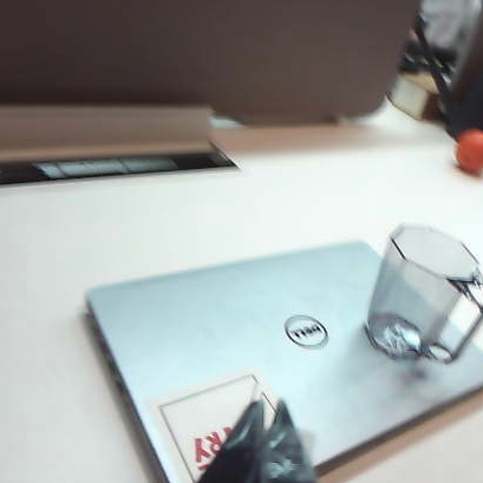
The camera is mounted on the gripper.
Operator: Which direction should the gripper move sideways to line up with the cup?
Robot: right
Operator: Find the laptop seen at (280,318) in the image. Is the cup to the right or left of it?
Robot: right
